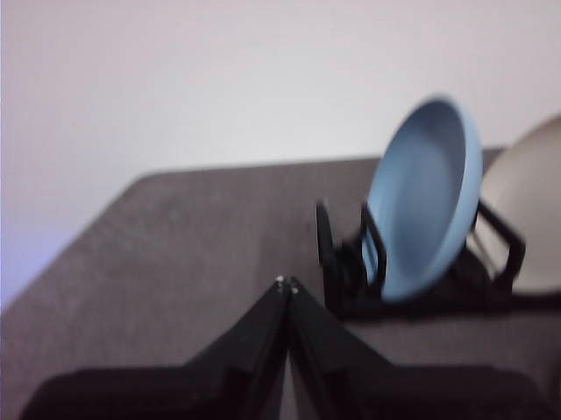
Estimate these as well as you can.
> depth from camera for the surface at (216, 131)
76.7 cm
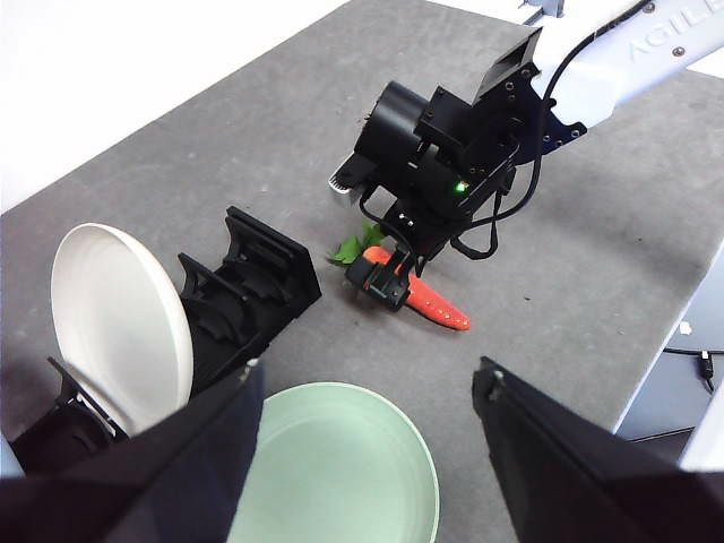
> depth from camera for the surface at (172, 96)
81.9 cm
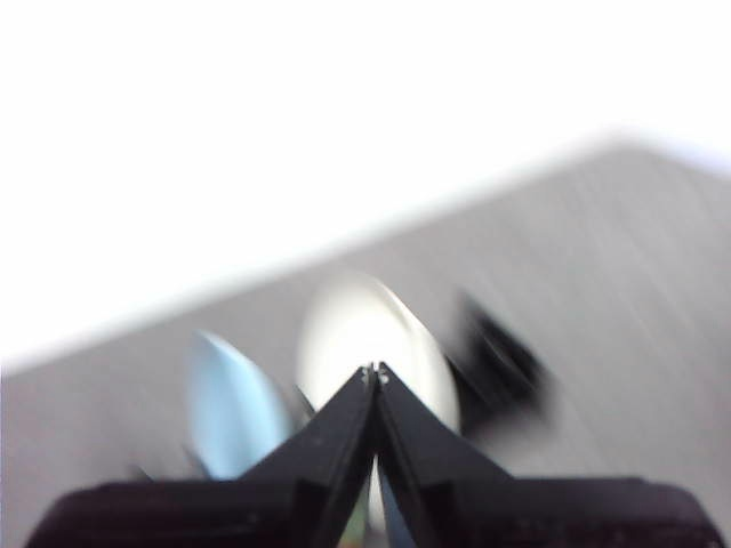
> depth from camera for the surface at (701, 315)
66.3 cm
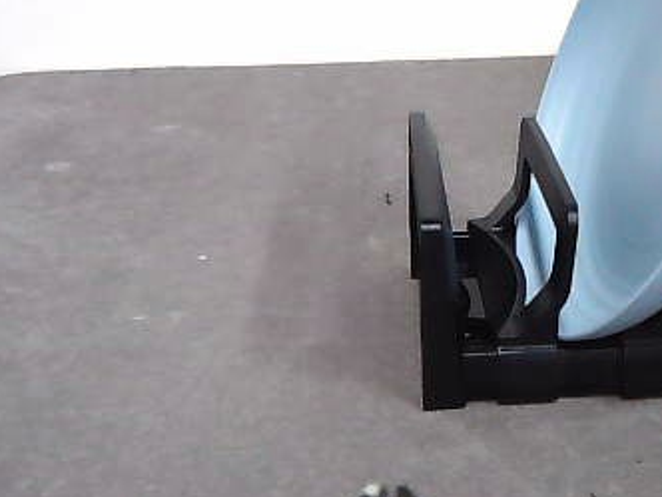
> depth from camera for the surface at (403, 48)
75.0 cm
